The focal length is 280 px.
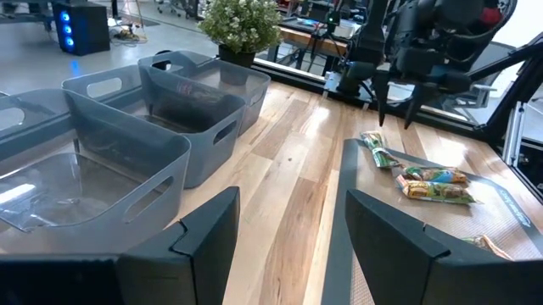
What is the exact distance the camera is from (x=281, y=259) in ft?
0.883

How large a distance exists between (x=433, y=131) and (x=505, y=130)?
0.483 ft

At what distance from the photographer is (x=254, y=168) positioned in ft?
1.283

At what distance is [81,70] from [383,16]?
254.0cm

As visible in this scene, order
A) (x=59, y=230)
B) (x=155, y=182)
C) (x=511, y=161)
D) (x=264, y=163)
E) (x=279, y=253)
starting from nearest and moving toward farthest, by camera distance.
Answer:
(x=59, y=230) < (x=155, y=182) < (x=279, y=253) < (x=264, y=163) < (x=511, y=161)

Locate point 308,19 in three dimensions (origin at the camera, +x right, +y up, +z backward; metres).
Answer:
(0.178, 0.703, -1.410)

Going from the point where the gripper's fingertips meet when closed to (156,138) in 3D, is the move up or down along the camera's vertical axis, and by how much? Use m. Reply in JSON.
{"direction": "up", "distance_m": 0.037}

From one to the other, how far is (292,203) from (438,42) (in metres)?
0.334

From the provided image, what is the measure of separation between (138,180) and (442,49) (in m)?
0.468

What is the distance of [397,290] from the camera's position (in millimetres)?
74

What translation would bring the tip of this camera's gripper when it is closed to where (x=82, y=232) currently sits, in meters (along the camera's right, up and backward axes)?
(-0.135, -0.032, -0.068)

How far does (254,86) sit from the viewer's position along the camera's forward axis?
1.724ft

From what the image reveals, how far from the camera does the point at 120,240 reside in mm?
213

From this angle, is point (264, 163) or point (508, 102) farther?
point (508, 102)

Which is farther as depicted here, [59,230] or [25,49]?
[25,49]

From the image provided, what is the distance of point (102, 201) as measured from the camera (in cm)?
29.1

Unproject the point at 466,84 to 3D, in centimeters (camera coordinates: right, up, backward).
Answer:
(29.8, 11.0, -42.0)

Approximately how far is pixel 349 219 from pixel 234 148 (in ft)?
1.108

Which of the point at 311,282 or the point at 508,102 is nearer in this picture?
the point at 311,282

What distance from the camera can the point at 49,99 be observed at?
1.026 feet

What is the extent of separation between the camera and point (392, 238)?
0.076m

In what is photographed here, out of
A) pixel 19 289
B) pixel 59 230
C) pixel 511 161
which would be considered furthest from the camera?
pixel 511 161

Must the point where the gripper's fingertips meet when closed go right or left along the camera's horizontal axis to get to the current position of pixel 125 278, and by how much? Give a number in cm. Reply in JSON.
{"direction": "left", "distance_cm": 2.8}

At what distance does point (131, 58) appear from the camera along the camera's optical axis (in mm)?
2765

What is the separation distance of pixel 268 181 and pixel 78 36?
298.6cm

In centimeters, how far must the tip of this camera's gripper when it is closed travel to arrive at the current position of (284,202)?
23.5

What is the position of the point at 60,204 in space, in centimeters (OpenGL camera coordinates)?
(-21.8, -5.1, -27.8)
